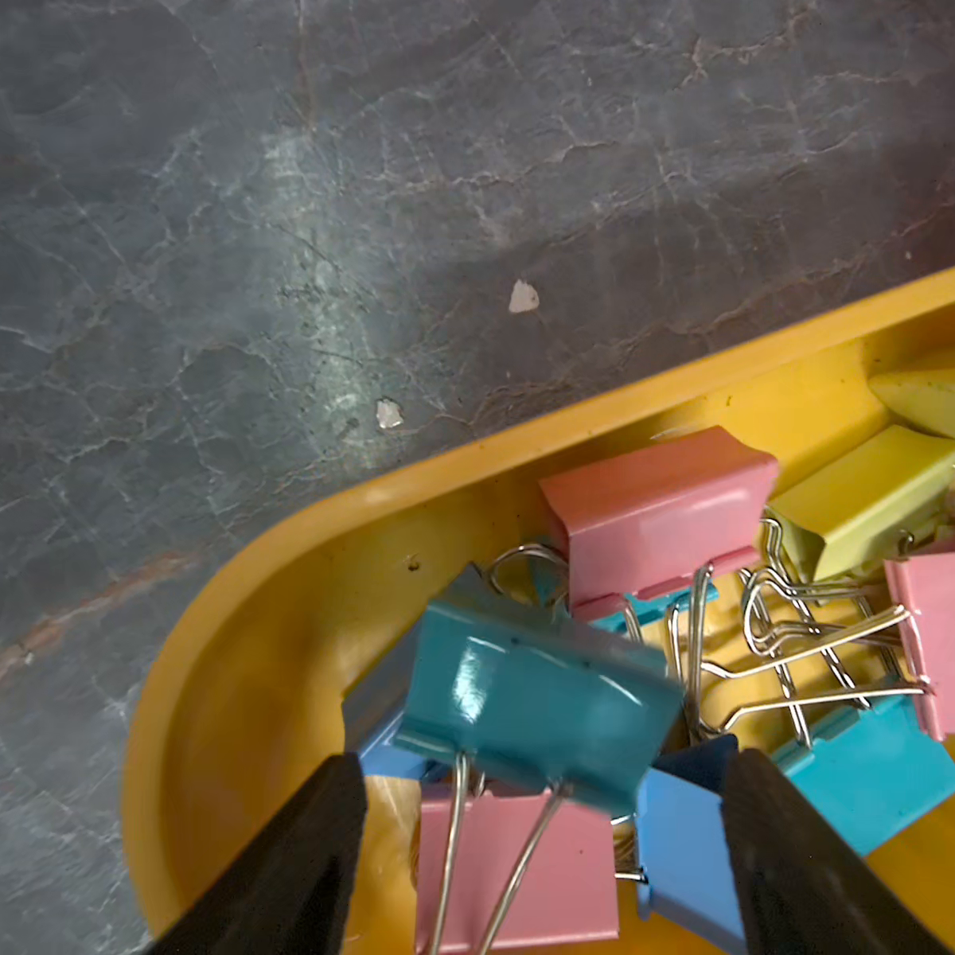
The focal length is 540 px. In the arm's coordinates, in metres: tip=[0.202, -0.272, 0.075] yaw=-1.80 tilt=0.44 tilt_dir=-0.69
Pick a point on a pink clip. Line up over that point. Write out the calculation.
Pink clip: at (572, 886)
Going straight down, the gripper lands at: (500, 638)
Gap right in the image ≈ 0.012 m
Gap up in the image ≈ -0.044 m
Image right, in the arm's axes = (cos(yaw), sin(yaw)) = (cos(-1.80), sin(-1.80)) = (-0.227, -0.974)
Image up, in the arm's axes = (-sin(yaw), cos(yaw)) = (0.974, -0.227)
Move = gap right × image right + gap up × image up = 0.012 × (-0.227, -0.974) + (-0.044) × (0.974, -0.227) = (-0.046, -0.002) m
Goal = tip + move = (0.202, -0.272) + (-0.046, -0.002) = (0.156, -0.274) m
Length of the move = √((-0.046)² + (-0.002)²) = 0.046 m
Already lined up (within 0.02 m)? 0.046 ≥ 0.02, so no
